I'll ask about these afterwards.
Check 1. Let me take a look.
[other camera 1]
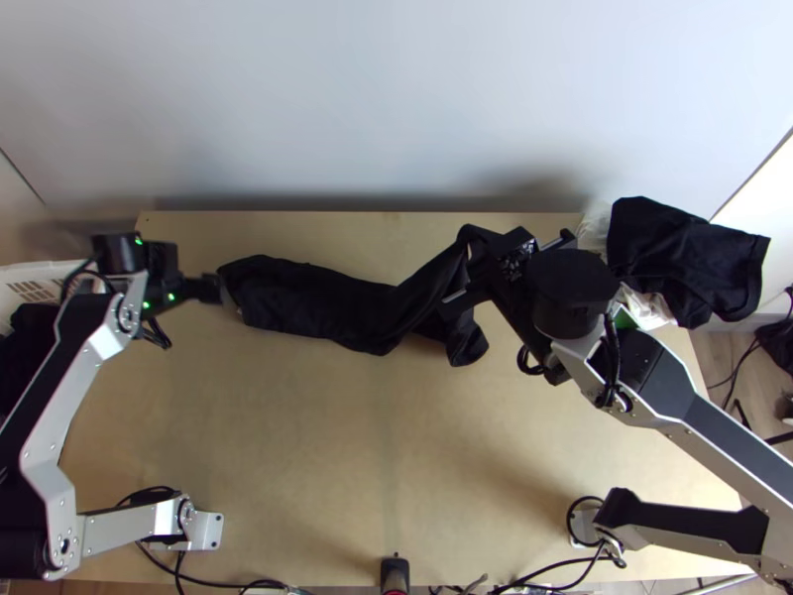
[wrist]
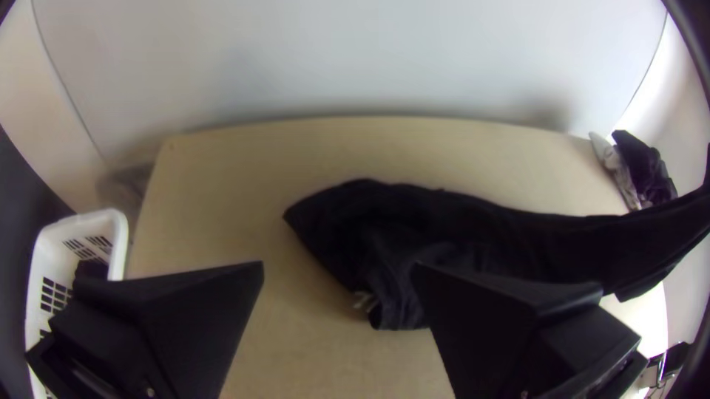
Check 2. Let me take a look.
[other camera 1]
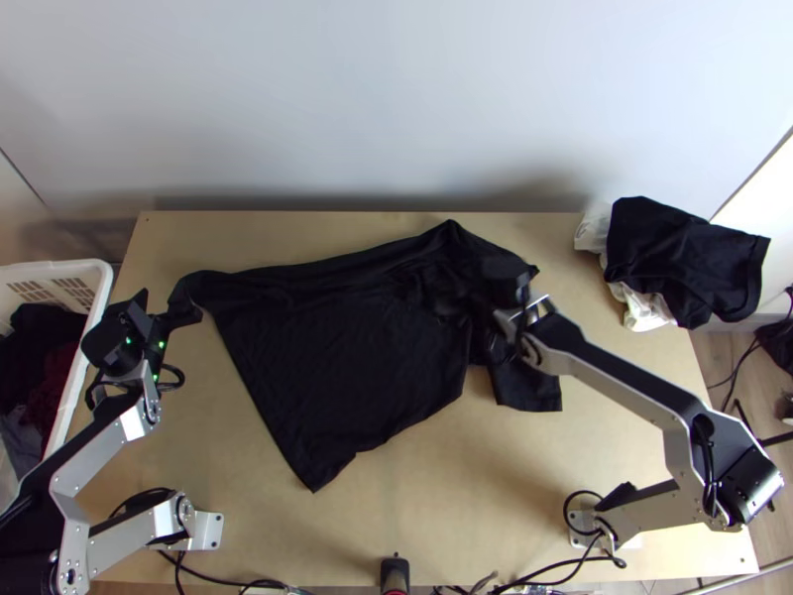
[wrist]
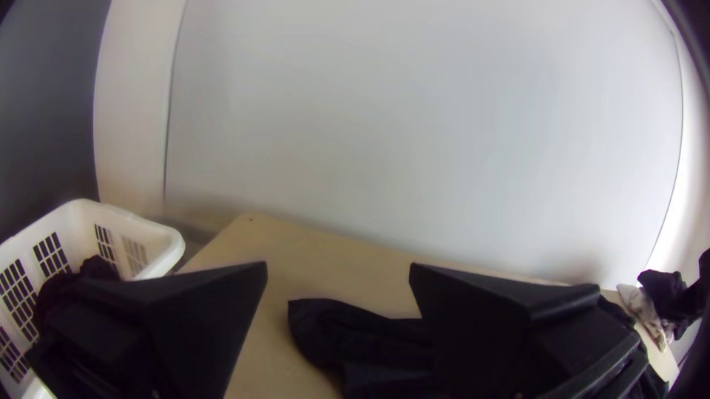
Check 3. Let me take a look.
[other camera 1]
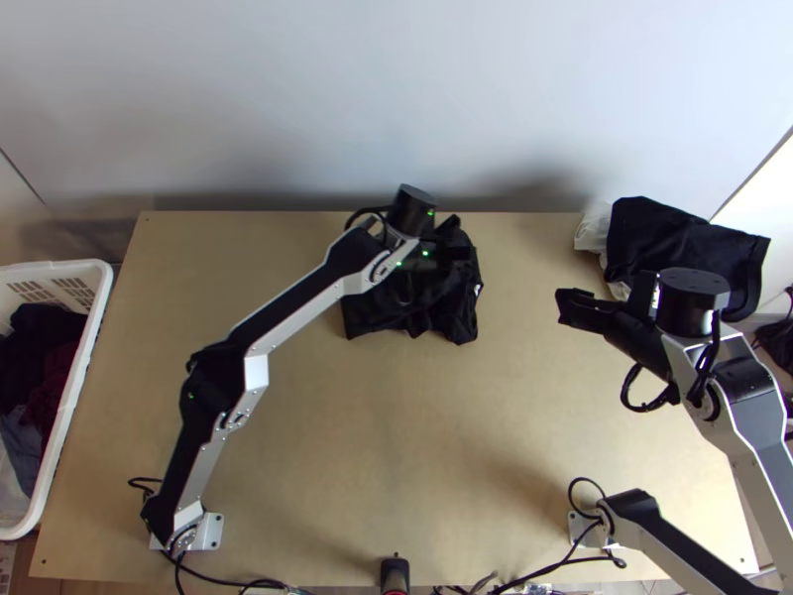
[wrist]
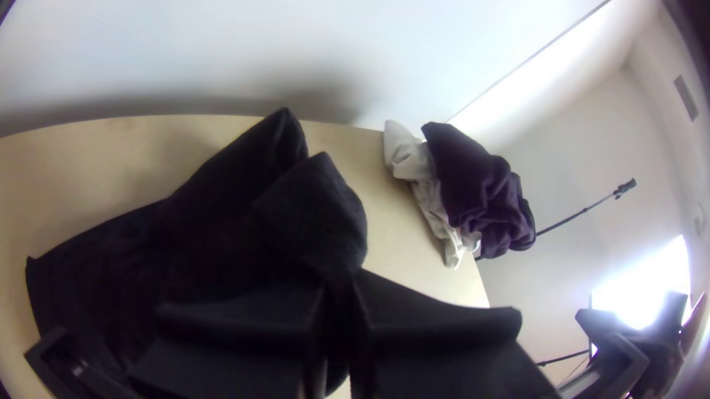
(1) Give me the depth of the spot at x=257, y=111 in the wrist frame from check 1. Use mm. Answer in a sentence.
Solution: The distance between the lens and the spot at x=257, y=111 in the wrist frame from check 1 is 499 millimeters.
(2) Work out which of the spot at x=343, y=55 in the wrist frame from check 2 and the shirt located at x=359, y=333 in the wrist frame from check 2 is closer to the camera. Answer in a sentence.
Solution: Comparing the spot at x=343, y=55 in the wrist frame from check 2 with the shirt located at x=359, y=333 in the wrist frame from check 2, the nearer to the camera is the shirt located at x=359, y=333 in the wrist frame from check 2.
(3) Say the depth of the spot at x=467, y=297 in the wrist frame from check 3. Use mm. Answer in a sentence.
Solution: Relative to the camera, the spot at x=467, y=297 in the wrist frame from check 3 sits at a depth of 453 millimeters.
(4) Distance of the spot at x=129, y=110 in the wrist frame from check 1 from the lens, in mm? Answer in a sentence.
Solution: The camera depth at the spot at x=129, y=110 in the wrist frame from check 1 is 415 millimeters.
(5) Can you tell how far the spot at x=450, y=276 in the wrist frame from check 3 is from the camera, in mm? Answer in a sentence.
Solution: The camera depth at the spot at x=450, y=276 in the wrist frame from check 3 is 445 millimeters.
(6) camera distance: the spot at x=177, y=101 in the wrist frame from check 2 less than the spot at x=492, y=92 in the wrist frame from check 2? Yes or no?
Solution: no
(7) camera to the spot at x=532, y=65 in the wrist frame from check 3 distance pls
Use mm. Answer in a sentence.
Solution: The range from the camera to the spot at x=532, y=65 in the wrist frame from check 3 is 582 millimeters.
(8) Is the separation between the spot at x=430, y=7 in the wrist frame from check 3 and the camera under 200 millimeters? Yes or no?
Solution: no
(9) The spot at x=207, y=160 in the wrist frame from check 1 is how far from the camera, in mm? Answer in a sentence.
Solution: Judging by eye, the spot at x=207, y=160 in the wrist frame from check 1 is 348 millimeters from the camera.
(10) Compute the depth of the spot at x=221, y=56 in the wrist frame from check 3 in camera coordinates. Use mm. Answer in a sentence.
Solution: The range from the camera to the spot at x=221, y=56 in the wrist frame from check 3 is 336 millimeters.
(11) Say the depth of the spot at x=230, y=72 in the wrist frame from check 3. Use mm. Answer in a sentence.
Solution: The spot at x=230, y=72 in the wrist frame from check 3 appears at a camera distance of 375 millimeters.
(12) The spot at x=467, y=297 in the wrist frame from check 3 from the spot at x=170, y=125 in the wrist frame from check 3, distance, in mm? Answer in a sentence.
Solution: The vector from the spot at x=467, y=297 in the wrist frame from check 3 to the spot at x=170, y=125 in the wrist frame from check 3 has a length of 592 millimeters.
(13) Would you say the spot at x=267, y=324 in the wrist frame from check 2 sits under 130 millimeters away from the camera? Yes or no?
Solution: no
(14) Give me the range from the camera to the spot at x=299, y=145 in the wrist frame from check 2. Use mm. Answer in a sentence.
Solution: Looking through the camera, the spot at x=299, y=145 in the wrist frame from check 2 is about 530 millimeters away.
